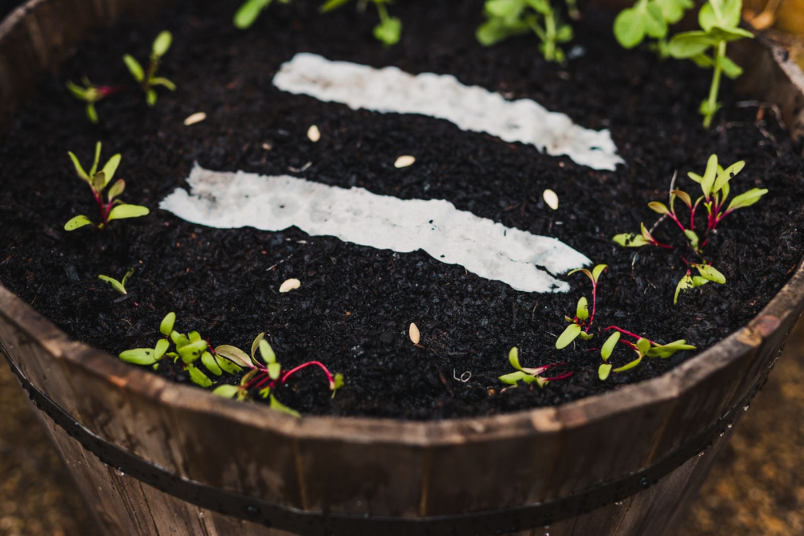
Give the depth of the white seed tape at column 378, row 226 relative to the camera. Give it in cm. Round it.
48cm.
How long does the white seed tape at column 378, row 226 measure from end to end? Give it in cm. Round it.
20cm.
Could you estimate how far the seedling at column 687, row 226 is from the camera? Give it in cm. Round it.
49cm.
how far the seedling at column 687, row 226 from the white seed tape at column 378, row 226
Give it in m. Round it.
0.15m.
